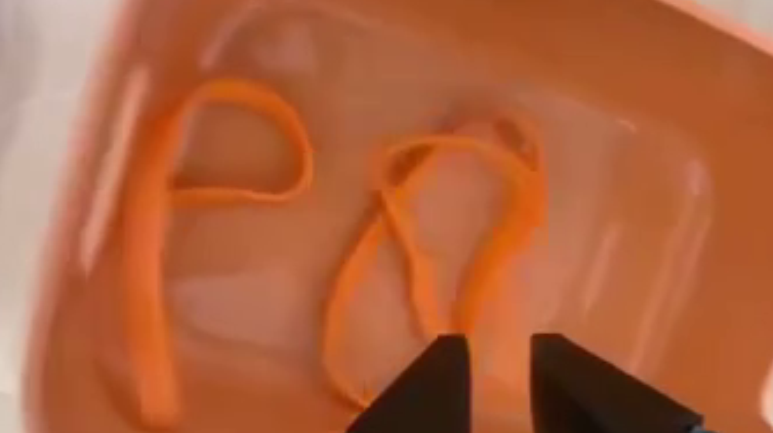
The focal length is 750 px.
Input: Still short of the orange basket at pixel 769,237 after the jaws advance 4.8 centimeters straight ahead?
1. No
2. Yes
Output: 2
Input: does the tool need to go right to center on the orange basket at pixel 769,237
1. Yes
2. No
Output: 1
